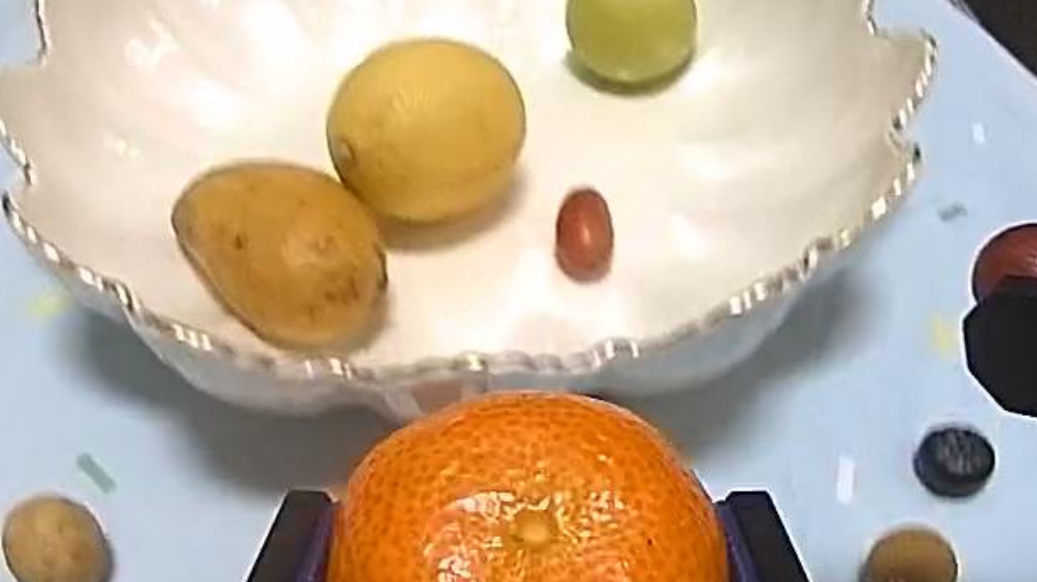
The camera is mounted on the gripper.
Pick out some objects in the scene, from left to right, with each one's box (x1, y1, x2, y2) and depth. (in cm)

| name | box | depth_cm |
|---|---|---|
| brown potato | [172, 161, 387, 352] | 26.2 |
| yellow lemon | [327, 39, 525, 224] | 28.5 |

